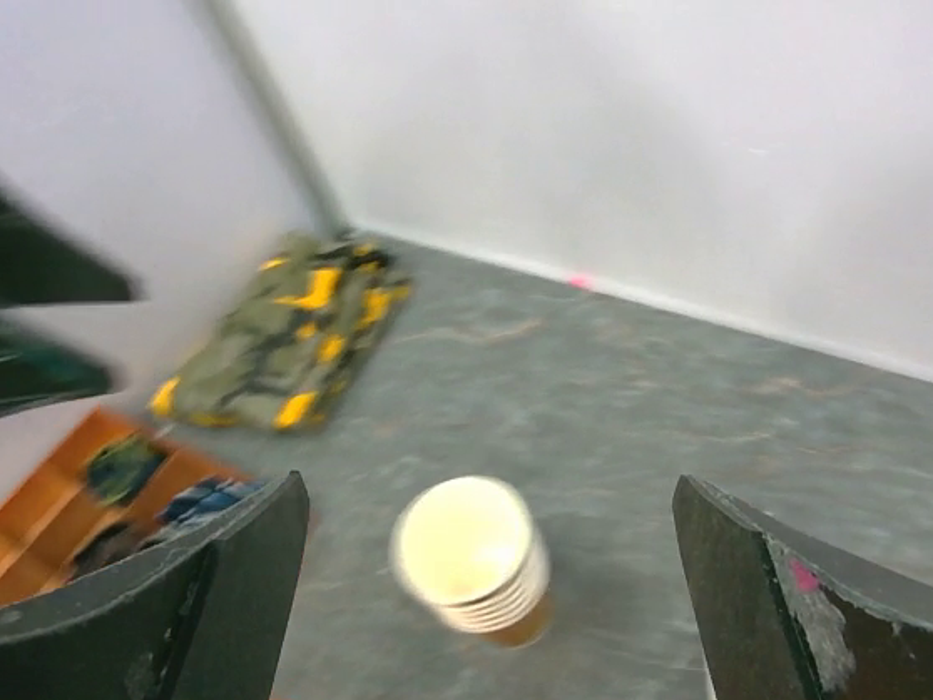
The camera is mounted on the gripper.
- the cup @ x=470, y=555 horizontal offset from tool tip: 1.5 cm left
